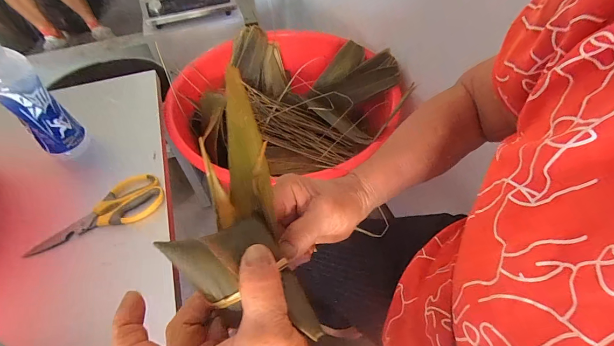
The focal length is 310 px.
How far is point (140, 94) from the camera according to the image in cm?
72.8

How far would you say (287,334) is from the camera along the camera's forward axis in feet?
0.534

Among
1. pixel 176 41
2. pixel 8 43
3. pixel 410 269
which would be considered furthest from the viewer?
pixel 8 43

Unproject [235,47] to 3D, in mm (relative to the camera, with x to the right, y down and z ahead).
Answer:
(-188, -329, 818)

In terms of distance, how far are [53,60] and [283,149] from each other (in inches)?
50.45

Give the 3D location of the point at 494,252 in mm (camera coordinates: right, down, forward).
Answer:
(120, 51, 199)

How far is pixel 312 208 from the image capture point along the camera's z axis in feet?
0.815

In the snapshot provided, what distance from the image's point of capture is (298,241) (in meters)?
0.237

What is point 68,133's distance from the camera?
1.732ft

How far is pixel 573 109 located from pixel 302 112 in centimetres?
63.3

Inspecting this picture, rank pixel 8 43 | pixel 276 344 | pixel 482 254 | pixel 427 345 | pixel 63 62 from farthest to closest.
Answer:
pixel 8 43, pixel 63 62, pixel 427 345, pixel 482 254, pixel 276 344

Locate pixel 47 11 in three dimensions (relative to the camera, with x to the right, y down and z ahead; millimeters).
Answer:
(-1328, -827, 1590)

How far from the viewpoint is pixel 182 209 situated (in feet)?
3.281

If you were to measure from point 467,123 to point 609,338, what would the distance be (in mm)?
230

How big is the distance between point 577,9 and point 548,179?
0.101m

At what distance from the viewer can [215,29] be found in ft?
3.714

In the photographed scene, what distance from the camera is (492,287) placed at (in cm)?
19.0

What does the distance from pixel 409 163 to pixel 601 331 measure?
0.193m

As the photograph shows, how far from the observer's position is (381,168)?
29.9 centimetres

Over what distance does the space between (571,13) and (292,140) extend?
2.001 ft

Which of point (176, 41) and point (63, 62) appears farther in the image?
point (63, 62)

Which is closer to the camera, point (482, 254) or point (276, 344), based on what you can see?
point (276, 344)

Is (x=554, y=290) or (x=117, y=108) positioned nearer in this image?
(x=554, y=290)
